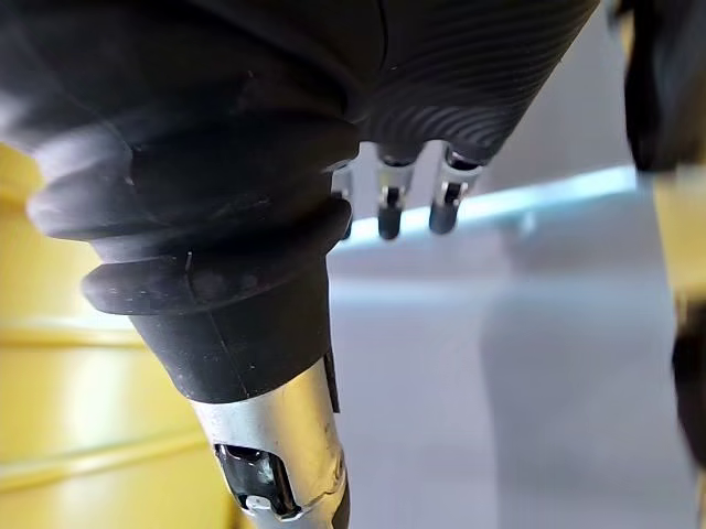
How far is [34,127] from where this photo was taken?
44 mm

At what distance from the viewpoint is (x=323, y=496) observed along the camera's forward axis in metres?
0.107

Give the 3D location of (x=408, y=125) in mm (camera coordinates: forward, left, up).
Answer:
(97, -19, 44)

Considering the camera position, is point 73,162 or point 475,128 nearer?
point 73,162

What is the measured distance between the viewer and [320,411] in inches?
3.72

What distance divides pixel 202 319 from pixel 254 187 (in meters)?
0.028

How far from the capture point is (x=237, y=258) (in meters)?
0.061

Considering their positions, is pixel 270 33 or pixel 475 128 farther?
pixel 475 128

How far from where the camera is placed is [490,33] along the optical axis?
2.39 inches

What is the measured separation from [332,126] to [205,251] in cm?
3.3

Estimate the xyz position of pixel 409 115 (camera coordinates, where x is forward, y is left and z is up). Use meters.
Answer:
(0.090, -0.018, 0.044)

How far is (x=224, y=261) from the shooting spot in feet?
0.199

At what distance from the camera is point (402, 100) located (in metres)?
0.083

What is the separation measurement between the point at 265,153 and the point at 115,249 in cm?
3.3

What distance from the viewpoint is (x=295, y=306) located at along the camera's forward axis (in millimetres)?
72

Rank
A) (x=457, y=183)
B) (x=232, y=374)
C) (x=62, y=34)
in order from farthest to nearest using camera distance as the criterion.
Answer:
(x=457, y=183) → (x=232, y=374) → (x=62, y=34)

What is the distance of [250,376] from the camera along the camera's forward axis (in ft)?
0.257

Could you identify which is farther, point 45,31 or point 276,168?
point 276,168

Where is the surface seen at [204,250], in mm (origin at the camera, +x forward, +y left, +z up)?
(61, 25, 5)

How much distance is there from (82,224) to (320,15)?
1.94 inches

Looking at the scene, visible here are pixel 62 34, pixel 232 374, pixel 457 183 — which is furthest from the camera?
pixel 457 183

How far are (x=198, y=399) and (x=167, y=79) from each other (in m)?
0.070
